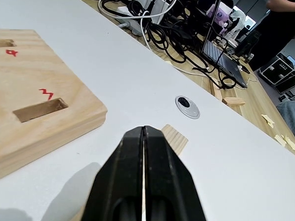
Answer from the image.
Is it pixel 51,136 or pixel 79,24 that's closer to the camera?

pixel 51,136

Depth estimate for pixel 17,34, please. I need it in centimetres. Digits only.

16.3

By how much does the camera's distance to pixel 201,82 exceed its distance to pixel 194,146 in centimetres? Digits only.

21.2

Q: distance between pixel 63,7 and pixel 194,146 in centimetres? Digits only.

36.0

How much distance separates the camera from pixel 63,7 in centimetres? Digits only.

30.7

